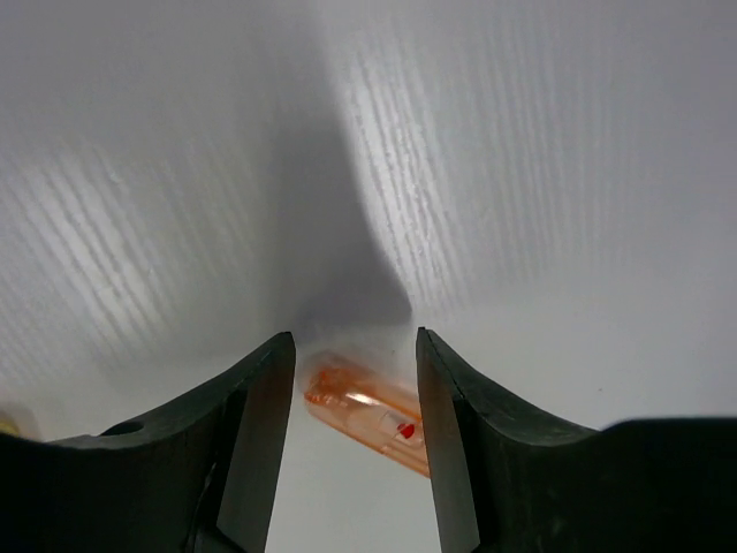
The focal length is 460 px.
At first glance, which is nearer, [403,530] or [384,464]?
[384,464]

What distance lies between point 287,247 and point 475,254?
63 millimetres

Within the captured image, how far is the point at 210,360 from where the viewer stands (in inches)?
6.02

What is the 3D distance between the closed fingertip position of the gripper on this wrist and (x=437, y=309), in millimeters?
32

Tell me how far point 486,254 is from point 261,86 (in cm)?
8.8

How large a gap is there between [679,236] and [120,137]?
190 mm

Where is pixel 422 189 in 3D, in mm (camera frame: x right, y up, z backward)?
(16, 28, -141)

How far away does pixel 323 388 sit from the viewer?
16.1 cm

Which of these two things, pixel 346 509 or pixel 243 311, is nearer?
pixel 243 311

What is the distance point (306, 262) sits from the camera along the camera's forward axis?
14.4cm

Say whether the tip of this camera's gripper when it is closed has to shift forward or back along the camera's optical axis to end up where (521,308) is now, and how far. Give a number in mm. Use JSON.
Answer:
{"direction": "forward", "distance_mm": 20}

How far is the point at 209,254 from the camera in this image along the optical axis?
0.449ft

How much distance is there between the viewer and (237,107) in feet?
0.397

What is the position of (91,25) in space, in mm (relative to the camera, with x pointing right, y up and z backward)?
(-67, 60, -107)

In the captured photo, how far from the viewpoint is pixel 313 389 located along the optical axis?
0.162 metres

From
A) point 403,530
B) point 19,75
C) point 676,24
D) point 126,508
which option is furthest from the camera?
point 403,530

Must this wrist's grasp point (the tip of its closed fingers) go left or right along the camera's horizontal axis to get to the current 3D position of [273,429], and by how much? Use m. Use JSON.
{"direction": "left", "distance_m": 0.020}

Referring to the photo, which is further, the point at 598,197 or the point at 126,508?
the point at 598,197

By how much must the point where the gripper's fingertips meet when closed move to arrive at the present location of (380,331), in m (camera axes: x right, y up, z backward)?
(0.009, 0.001, -0.012)

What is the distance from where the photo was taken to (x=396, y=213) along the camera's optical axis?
5.63 inches

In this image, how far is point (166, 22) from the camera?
110mm

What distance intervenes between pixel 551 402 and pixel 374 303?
0.096 metres

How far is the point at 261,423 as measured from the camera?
104 millimetres

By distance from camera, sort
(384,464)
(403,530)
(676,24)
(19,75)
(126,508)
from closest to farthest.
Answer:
(126,508) → (19,75) → (676,24) → (384,464) → (403,530)

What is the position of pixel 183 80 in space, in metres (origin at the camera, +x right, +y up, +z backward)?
(-0.048, 0.051, -0.116)

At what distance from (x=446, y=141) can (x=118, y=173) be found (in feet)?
0.305

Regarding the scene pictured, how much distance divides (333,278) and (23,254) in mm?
89
